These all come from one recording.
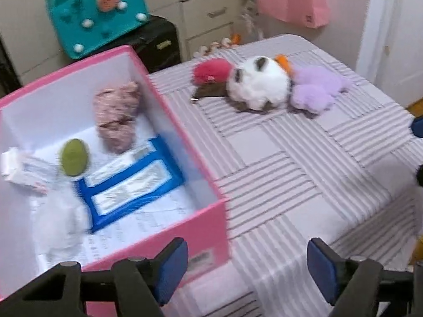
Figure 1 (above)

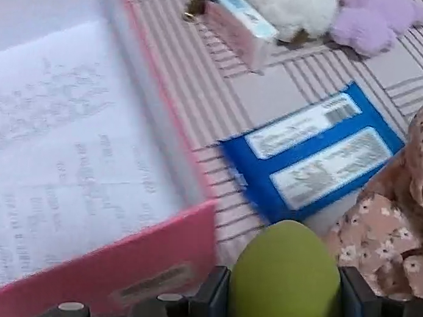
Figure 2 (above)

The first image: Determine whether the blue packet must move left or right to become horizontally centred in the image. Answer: Right
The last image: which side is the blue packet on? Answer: Right
